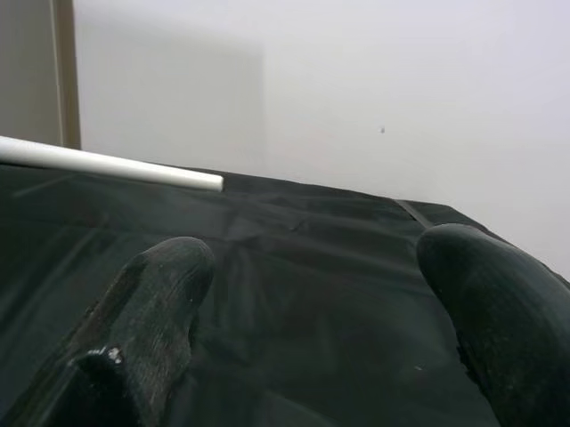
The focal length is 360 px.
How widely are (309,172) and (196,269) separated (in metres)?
0.56

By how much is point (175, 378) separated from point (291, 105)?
579 millimetres

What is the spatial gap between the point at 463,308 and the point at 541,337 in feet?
0.06

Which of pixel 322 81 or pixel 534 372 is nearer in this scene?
pixel 534 372

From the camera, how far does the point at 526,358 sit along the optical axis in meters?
0.06

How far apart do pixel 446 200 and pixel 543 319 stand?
25.60 inches

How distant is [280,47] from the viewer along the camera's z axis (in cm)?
58.6

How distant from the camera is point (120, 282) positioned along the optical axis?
7.1cm

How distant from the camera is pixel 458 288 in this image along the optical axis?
0.08m

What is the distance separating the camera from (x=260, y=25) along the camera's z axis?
579 millimetres

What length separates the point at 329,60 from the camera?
0.59m

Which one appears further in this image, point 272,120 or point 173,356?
point 272,120

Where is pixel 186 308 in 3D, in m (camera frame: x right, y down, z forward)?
(-0.021, 0.021, 0.077)

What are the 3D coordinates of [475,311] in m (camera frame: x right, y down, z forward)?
(0.039, 0.021, 0.073)

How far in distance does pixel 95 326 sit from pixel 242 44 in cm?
59.7

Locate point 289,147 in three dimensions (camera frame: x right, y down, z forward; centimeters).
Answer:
(0.7, -10.7, 62.9)

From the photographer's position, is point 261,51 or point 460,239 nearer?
point 460,239

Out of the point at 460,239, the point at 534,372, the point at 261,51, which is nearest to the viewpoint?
the point at 534,372

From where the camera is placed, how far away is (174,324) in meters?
0.07

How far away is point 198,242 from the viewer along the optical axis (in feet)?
0.30

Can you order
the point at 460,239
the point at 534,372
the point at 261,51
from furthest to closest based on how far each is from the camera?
1. the point at 261,51
2. the point at 460,239
3. the point at 534,372

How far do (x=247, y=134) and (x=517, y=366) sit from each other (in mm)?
592

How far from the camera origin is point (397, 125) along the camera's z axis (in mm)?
631
